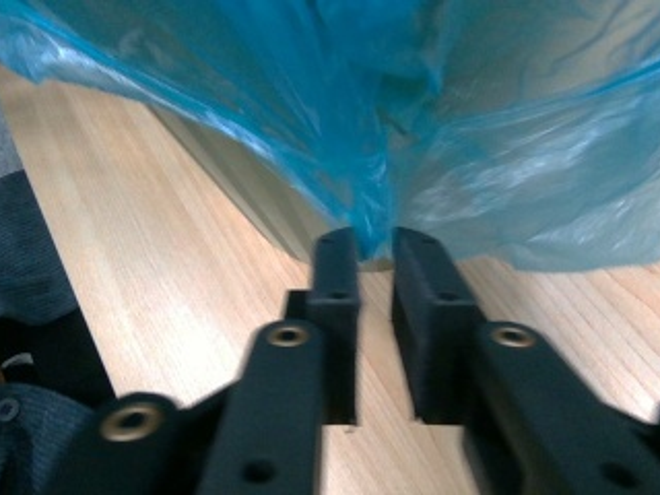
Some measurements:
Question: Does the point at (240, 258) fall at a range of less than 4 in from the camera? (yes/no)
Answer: No.

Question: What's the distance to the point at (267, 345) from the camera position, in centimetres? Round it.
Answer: It's roughly 7 cm from the lens.

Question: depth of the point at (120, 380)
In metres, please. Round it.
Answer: Maybe 0.23 m.

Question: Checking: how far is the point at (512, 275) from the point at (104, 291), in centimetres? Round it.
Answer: Around 22 cm.

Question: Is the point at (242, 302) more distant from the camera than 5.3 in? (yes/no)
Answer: Yes.

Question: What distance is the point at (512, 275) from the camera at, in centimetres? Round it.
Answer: That's 23 cm.

